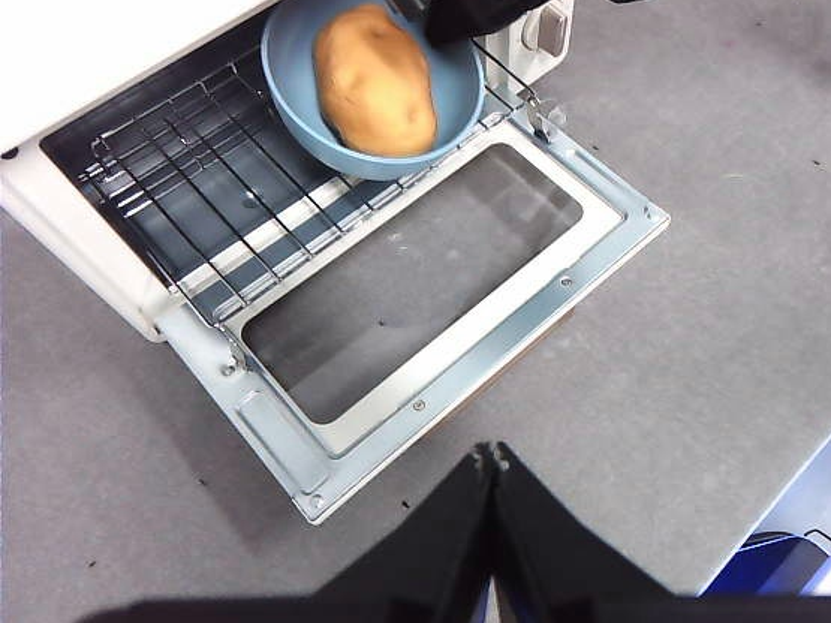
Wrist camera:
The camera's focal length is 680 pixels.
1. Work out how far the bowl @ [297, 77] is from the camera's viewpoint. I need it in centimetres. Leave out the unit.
41.6
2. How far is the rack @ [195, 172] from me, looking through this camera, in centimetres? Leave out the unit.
48.6
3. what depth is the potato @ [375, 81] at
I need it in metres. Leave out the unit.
0.389
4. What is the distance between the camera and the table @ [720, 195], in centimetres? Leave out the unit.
50.4
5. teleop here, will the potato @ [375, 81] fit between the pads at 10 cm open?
Yep
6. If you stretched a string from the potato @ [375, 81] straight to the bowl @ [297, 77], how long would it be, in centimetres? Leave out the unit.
6.0
